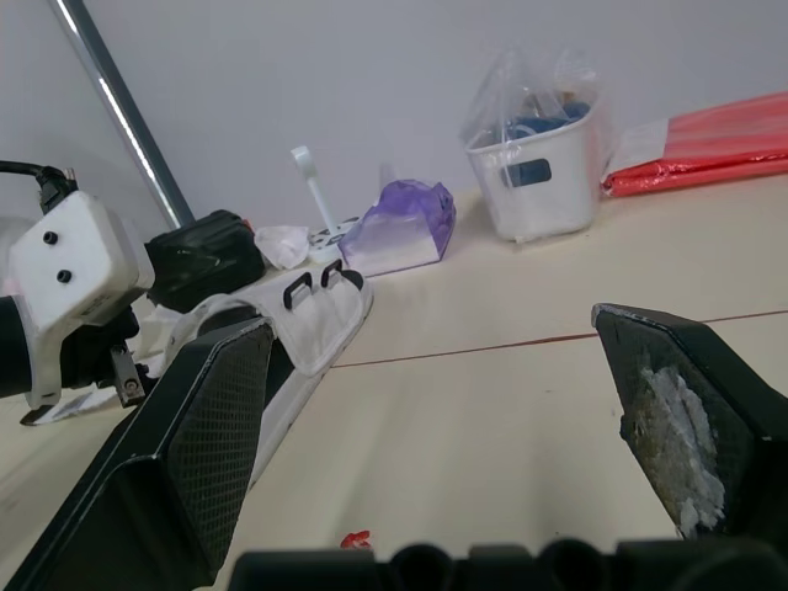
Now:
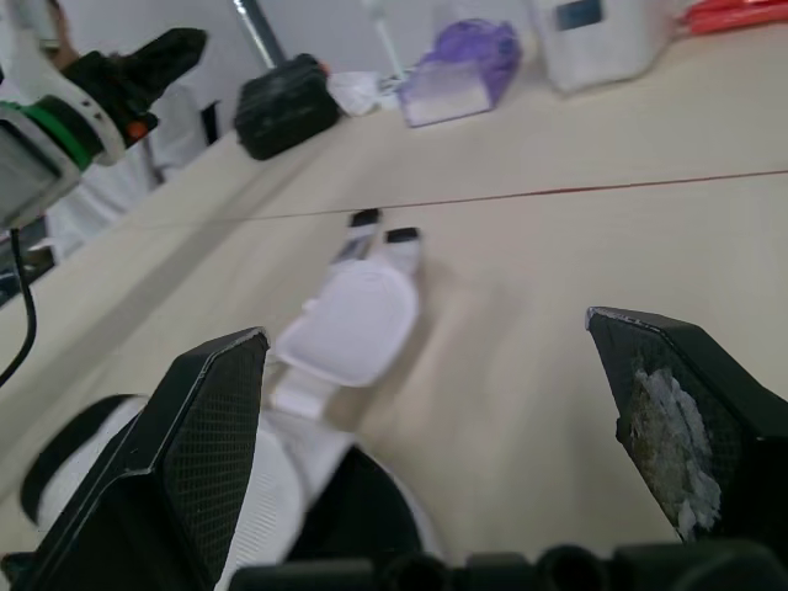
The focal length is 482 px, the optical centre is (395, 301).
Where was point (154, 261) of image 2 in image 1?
[24, 447]
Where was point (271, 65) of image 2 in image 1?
[178, 223]
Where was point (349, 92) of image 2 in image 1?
[276, 246]
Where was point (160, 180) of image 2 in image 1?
hidden
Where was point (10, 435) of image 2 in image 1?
out of view
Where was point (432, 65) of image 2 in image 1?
[378, 218]
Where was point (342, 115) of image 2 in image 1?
[270, 268]
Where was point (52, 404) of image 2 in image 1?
out of view
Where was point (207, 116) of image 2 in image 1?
hidden
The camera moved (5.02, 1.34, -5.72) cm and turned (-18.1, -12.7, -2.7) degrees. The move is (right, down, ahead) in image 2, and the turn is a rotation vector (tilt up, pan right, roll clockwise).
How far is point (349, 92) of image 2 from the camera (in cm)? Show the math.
Same point in image 1: (276, 246)
Lens distortion: small
Corrected for the turn = (276, 246) rotated by (18.1, 12.7, 2.7) degrees = (387, 80)
Disparity in x = 387 - 349 = 38 px
Pixels from centre = 387 - 395 = -8 px
Depth = (focal length * move right - pixels from centre * move ahead) / disparity = (482 * 5.02 - (-8) * (-5.72)) / 38 = (2419.64 - 45.76) / 38 = 2373.88 / 38 = 62.5 cm
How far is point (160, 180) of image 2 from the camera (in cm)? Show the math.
Same point in image 1: hidden, so can't triangulate
Depth ~ 96.8 cm
